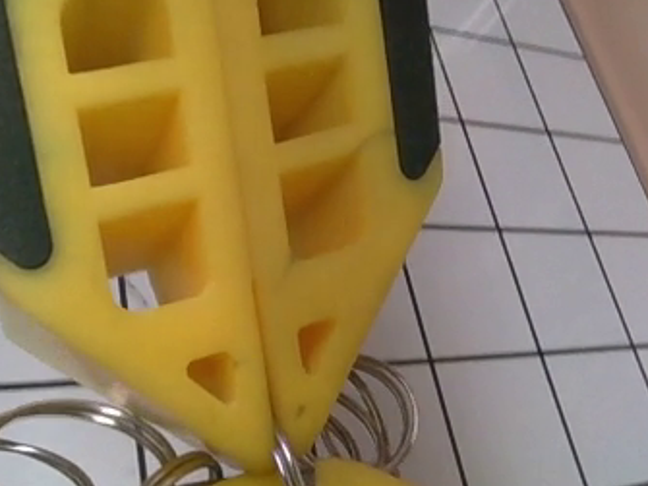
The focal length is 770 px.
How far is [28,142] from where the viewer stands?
0.07 meters

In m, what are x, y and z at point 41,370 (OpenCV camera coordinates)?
(-0.143, 0.065, 0.380)

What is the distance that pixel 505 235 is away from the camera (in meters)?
0.60

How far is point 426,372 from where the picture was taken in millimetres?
501

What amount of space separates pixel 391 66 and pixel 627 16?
79.7cm

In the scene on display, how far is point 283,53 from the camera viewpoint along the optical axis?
0.08m

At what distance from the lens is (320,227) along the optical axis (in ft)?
0.31

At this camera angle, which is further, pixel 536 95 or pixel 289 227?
pixel 536 95

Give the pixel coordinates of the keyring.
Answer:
(287, 463)

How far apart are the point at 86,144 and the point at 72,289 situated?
0.02m

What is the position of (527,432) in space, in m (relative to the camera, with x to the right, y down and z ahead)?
(0.135, 0.126, 0.519)

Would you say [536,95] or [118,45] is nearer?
[118,45]

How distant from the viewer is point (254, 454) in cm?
8.4

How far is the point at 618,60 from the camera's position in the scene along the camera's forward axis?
793 mm

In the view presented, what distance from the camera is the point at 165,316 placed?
7.6 cm

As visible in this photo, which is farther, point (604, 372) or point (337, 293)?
point (604, 372)

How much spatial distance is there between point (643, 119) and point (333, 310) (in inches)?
29.81
